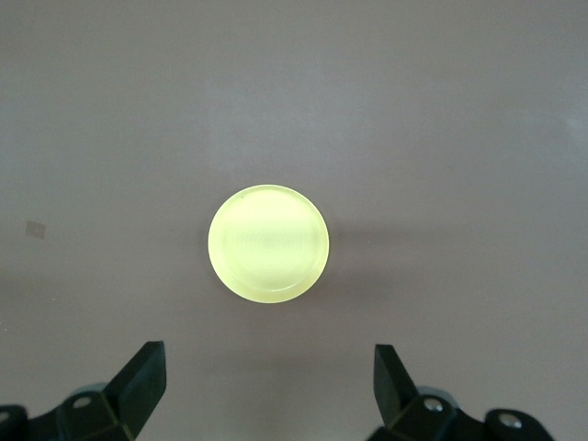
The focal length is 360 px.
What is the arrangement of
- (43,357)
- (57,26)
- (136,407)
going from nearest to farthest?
(136,407), (57,26), (43,357)

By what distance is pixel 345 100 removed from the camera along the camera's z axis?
53.4cm

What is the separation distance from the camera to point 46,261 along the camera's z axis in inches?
22.31

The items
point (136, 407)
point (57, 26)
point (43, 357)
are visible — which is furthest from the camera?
point (43, 357)

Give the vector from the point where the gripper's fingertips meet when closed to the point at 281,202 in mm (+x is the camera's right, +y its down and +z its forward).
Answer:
(-12, -90, 385)

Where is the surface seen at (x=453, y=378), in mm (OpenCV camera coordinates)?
(265, 265, 594)

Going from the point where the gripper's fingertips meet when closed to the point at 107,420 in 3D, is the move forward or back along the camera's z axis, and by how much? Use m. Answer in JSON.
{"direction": "back", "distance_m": 0.065}

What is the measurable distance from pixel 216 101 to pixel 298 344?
1.338ft

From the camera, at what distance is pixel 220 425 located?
60.7 cm

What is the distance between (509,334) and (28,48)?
0.875m

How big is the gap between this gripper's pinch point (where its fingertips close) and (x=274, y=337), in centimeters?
44.3

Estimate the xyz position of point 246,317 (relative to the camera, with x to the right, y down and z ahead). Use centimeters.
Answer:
(-8.1, 15.6, 58.1)

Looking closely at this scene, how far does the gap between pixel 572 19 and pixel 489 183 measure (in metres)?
0.260

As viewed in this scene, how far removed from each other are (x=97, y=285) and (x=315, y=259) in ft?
1.164

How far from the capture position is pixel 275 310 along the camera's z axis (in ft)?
1.901

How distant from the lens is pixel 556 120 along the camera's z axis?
1.764 ft

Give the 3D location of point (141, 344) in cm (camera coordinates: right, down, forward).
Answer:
(-25.6, 20.3, 58.6)

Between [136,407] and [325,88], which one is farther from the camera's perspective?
[325,88]

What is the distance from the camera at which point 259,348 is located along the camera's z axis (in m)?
0.588

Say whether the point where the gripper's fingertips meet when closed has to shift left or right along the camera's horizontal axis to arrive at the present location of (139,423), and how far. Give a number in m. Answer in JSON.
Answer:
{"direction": "left", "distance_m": 0.046}

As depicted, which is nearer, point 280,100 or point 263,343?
point 280,100

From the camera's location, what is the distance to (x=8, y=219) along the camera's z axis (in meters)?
0.557

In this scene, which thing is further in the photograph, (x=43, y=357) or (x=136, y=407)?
(x=43, y=357)

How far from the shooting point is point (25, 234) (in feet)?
1.839

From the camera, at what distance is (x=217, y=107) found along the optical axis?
535 millimetres

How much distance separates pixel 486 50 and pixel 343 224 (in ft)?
1.102

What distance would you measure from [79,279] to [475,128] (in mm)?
669
